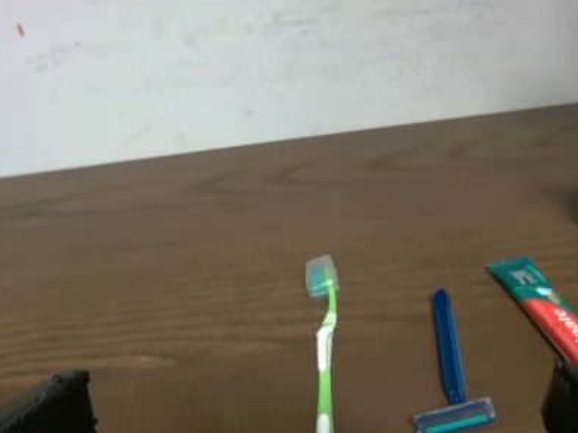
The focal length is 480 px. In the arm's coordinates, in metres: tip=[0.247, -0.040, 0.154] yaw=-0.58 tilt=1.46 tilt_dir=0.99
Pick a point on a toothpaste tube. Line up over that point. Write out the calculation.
Toothpaste tube: pixel (515, 272)
Spot straight below the gripper: below the image
Offset right in the image ≈ 0.146 m
Offset up in the image ≈ 0.214 m
Image right, in the arm's axes = (cos(yaw), sin(yaw)) = (cos(-0.58), sin(-0.58)) = (0.836, -0.548)
Image up, in the arm's axes = (-sin(yaw), cos(yaw)) = (0.548, 0.836)
Move = offset right · image right + offset up · image up = 0.146 · (0.836, -0.548) + 0.214 · (0.548, 0.836) = (0.239, 0.099) m
Goal = tip + move = (0.247, -0.040) + (0.239, 0.099) = (0.486, 0.059) m
Length of the move = √(0.239² + 0.099²) = 0.259 m
Lined up before the move (within 0.02 m)? 0.259 ≥ 0.02, so no
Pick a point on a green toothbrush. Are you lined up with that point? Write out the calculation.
Green toothbrush: pixel (321, 268)
Spot straight below the gripper: below the image
Offset right in the image ≈ 0.002 m
Offset up in the image ≈ 0.234 m
Image right, in the arm's axes = (cos(yaw), sin(yaw)) = (cos(-0.58), sin(-0.58)) = (0.836, -0.548)
Image up, in the arm's axes = (-sin(yaw), cos(yaw)) = (0.548, 0.836)
Move = offset right · image right + offset up · image up = 0.002 · (0.836, -0.548) + 0.234 · (0.548, 0.836) = (0.130, 0.195) m
Goal = tip + move = (0.247, -0.040) + (0.130, 0.195) = (0.377, 0.155) m
Length of the move = √(0.130² + 0.195²) = 0.234 m
Lined up (within 0.02 m)? 0.234 ≥ 0.02, so no
